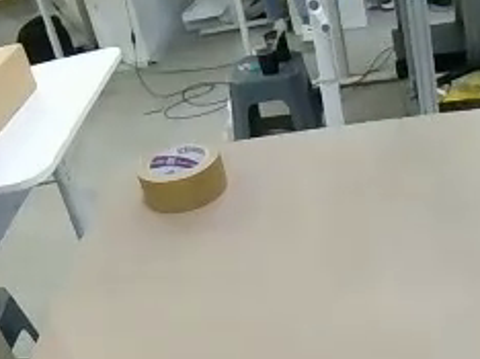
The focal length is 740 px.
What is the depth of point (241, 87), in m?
2.739
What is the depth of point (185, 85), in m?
3.583
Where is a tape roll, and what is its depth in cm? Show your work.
Position in the image: (185, 177)
Opposite edges: (141, 190), (223, 168)
Size in the image = sqrt((223 - 141)^2 + (190 - 168)^2) = 85 px
Real size: about 10.5 cm
Depth = focal length * real size / size in the image = 740 * 10.5 / 85 = 91.4 cm
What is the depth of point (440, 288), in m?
0.707
